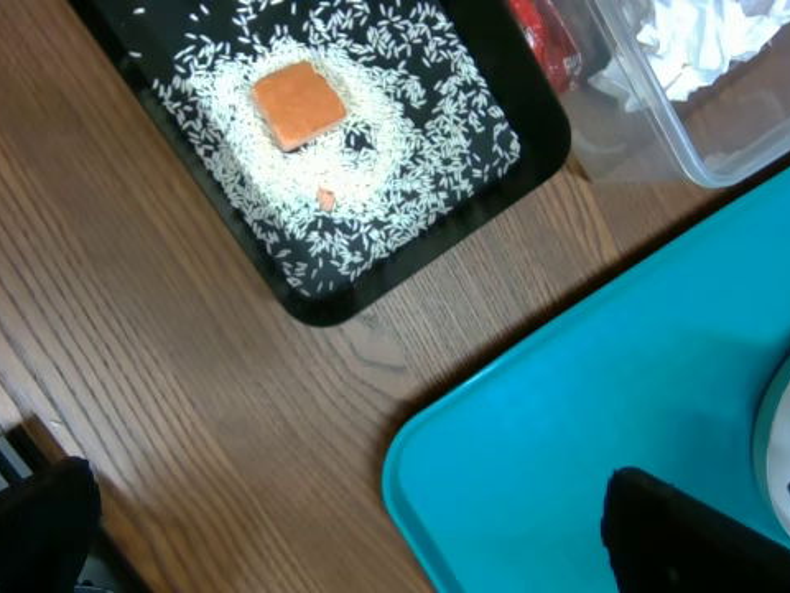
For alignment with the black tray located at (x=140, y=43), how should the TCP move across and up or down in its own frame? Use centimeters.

The gripper should go 11.4 cm to the left and 7.0 cm up.

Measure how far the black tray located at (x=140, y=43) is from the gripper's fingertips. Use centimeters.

I estimate 27.9 cm.

